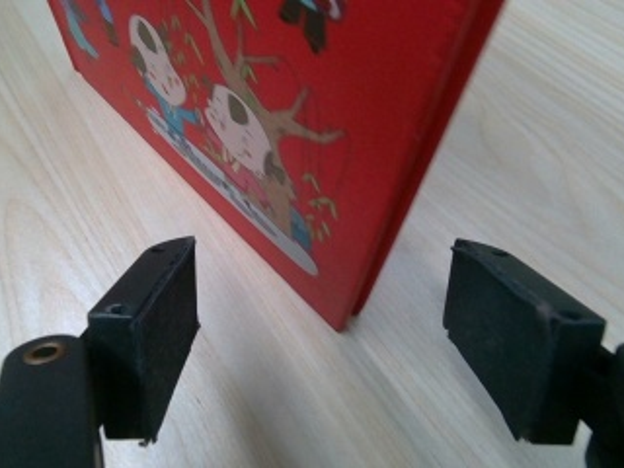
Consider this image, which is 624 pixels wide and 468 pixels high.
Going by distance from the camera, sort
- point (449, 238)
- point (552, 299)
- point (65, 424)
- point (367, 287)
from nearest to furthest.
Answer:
point (65, 424) < point (552, 299) < point (367, 287) < point (449, 238)

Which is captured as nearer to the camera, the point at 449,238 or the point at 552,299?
the point at 552,299

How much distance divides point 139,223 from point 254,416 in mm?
79

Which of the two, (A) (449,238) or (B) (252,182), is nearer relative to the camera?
(B) (252,182)

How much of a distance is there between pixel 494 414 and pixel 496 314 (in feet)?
0.182

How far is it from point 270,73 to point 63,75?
0.524 ft

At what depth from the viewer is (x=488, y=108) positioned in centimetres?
18.9

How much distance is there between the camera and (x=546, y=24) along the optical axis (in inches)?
8.74

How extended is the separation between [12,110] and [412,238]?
179 mm

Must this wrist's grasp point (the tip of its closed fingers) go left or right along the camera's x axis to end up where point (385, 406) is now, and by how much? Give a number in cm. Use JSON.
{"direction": "right", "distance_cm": 2.0}

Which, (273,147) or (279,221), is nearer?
(273,147)

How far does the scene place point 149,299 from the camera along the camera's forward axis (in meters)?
0.068

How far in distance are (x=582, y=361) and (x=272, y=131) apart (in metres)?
0.064

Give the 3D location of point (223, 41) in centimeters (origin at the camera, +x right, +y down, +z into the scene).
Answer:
(-1.9, -4.0, 8.8)

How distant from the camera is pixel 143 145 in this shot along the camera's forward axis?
17.0cm

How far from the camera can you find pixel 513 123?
0.184 m

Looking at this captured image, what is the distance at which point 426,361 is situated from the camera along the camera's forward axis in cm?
13.0

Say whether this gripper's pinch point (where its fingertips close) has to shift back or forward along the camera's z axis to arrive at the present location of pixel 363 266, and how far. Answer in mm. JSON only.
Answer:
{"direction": "back", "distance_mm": 26}

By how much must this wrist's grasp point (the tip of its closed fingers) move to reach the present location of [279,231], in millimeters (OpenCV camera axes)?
(-10, -7, 9)

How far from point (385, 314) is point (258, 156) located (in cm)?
6.8

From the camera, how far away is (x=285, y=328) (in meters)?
0.133

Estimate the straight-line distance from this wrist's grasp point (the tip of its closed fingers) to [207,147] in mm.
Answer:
44

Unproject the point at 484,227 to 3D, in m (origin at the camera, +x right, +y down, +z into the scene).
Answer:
(0.061, -0.002, 0.156)

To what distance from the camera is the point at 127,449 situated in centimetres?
11.0

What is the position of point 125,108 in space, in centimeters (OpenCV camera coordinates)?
(-7.6, -5.1, 16.6)

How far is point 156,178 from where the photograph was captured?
0.530 ft

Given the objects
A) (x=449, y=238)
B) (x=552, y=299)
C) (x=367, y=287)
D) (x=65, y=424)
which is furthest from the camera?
(x=449, y=238)
